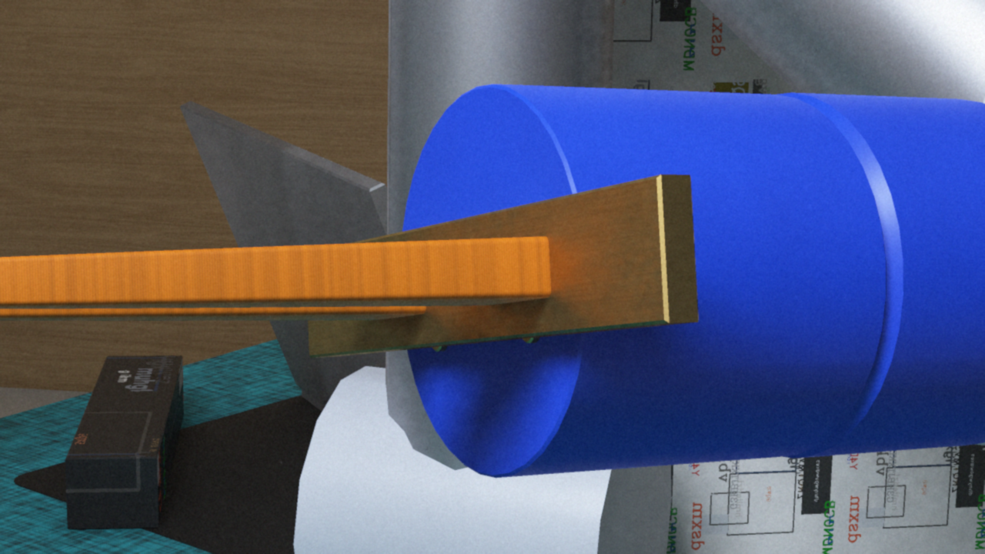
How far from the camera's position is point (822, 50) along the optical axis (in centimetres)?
45.0

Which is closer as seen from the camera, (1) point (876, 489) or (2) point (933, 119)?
(2) point (933, 119)

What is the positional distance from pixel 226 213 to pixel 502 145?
0.805m

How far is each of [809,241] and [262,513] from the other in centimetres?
66.4

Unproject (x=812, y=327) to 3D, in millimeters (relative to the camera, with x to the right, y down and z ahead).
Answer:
(55, 9, 328)

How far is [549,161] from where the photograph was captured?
315 mm

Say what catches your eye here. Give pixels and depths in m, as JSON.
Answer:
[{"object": "box", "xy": [125, 445], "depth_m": 0.943}]

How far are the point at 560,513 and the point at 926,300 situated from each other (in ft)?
0.764

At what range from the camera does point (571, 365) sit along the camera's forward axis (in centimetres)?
31.0

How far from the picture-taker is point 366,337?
0.365 m

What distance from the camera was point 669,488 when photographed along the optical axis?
0.628 meters

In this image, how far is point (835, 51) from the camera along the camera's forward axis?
1.466 ft

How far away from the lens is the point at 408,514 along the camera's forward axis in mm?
570

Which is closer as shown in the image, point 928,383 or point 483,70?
point 928,383

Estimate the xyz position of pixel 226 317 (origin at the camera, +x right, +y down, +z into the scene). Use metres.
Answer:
(-0.046, 0.007, 0.330)

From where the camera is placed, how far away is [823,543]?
682 millimetres

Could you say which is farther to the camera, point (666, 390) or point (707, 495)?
point (707, 495)

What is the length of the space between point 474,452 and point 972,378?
0.093 metres
